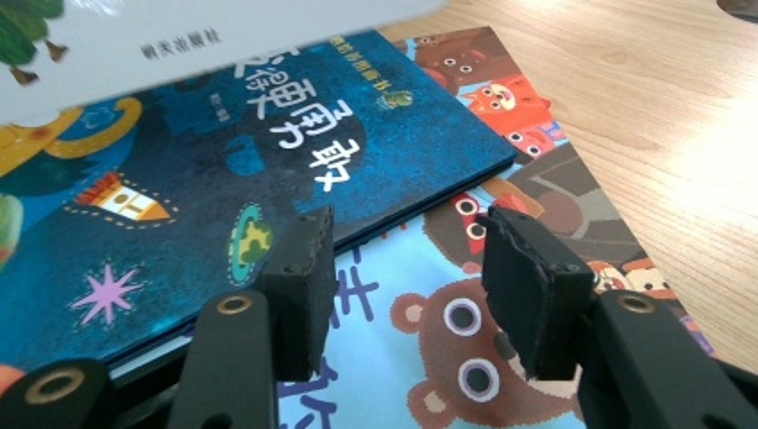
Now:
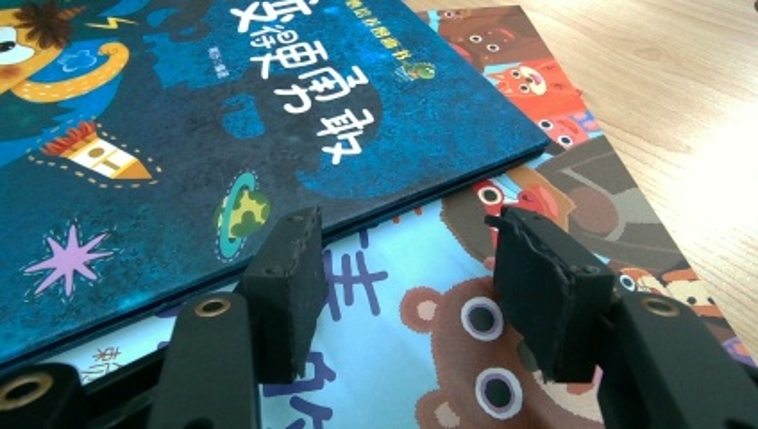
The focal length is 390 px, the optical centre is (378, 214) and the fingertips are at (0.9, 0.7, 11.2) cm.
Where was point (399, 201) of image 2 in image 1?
[384, 220]
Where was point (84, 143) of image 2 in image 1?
[110, 191]
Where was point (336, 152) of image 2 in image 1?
[327, 181]
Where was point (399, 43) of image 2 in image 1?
[379, 75]
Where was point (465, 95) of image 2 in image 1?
[440, 118]
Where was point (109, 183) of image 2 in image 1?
[135, 224]
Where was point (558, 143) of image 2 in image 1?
[527, 154]
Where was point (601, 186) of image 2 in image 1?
[567, 190]
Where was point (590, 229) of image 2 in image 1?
[557, 230]
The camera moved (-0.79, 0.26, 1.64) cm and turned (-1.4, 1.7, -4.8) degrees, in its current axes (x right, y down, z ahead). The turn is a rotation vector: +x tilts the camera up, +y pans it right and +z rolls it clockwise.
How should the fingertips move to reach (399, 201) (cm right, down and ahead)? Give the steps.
In image 1: (384, 220)
Lens distortion: small
Corrected for the turn = (384, 220) rotated by (1.4, -1.7, 4.8) degrees = (372, 210)
Shift in x = 372 - 399 = -27 px
Pixels from centre = 372 - 378 = -6 px
Depth = (focal length × move right - pixels from centre × move ahead) / shift = (390 × (-0.79) - (-6) × 1.64) / (-27) = (-308.1 - (-9.84)) / (-27) = -298.26 / (-27) = 11.0 cm
Right of the camera = (x - centre x) × depth / focal length = (399 - 378) × 11.0 / 390 = 0.6 cm
Down from the camera = (y - centre y) × depth / focal length = (201 - 214) × 11.0 / 390 = -0.4 cm
Offset = (right, down, depth) - fingertips = (0.6, -0.4, 11.0) - (0.9, 0.7, 11.2) = (-0.3, -1.1, -0.2) cm
Between the fingers? maybe
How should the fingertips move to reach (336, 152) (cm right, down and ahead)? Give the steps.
In image 1: (327, 181)
Lens distortion: small
Corrected for the turn = (327, 181) rotated by (1.4, -1.7, 4.8) degrees = (318, 167)
Shift in x = 318 - 336 = -18 px
Pixels from centre = 318 - 378 = -60 px
Depth = (focal length × move right - pixels from centre × move ahead) / shift = (390 × (-0.79) - (-60) × 1.64) / (-18) = (-308.1 - (-98.4)) / (-18) = -209.7 / (-18) = 11.6 cm
Right of the camera = (x - centre x) × depth / focal length = (336 - 378) × 11.6 / 390 = -1.2 cm
Down from the camera = (y - centre y) × depth / focal length = (152 - 214) × 11.6 / 390 = -1.8 cm
Offset = (right, down, depth) - fingertips = (-1.2, -1.8, 11.6) - (0.9, 0.7, 11.2) = (-2.1, -2.5, 0.4) cm
Between the fingers? no
